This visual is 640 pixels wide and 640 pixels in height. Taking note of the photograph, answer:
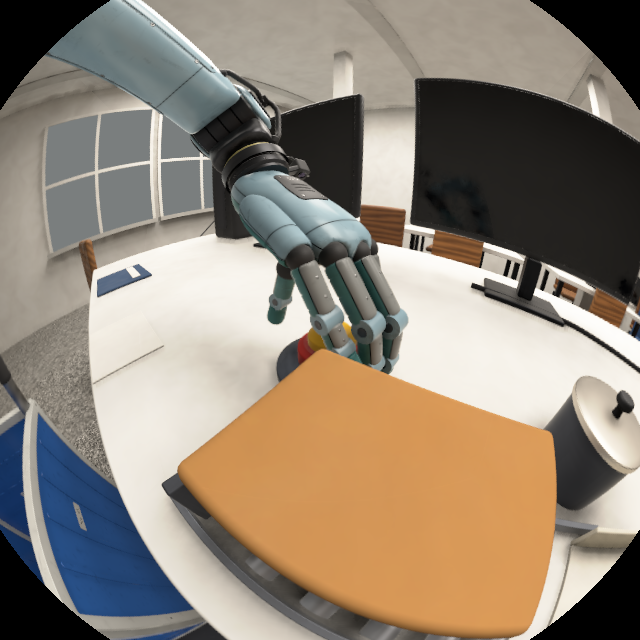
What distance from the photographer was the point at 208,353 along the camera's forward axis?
281 mm

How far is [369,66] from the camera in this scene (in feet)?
5.953

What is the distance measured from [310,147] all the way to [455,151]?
0.450 m

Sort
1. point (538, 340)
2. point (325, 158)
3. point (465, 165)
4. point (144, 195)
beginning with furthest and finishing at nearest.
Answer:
1. point (144, 195)
2. point (325, 158)
3. point (465, 165)
4. point (538, 340)

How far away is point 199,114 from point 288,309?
320 millimetres

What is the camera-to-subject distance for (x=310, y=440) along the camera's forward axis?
0.069 meters

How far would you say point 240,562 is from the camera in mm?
84

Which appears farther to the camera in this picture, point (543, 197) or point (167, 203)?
point (167, 203)

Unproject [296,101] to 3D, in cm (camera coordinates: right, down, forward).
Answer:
(-48.5, -451.3, 322.4)

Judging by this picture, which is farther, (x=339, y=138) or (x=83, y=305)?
(x=83, y=305)

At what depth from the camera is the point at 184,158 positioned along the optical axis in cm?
256.5

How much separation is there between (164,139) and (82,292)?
2574 millimetres

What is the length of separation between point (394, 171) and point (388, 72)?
2.197m

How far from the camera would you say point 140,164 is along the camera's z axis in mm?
2060

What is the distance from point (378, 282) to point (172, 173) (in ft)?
13.164

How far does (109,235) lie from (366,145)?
515.7 centimetres

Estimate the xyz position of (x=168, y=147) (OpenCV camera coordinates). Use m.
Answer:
(-2.312, -2.633, 2.271)

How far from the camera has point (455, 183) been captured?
46.9cm

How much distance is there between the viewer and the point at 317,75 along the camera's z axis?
2191 millimetres

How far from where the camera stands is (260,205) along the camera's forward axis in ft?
0.474

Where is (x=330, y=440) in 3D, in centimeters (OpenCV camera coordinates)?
(0.3, 4.0, 6.9)

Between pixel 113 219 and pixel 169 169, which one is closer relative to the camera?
pixel 113 219

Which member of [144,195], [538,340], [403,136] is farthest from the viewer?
[403,136]
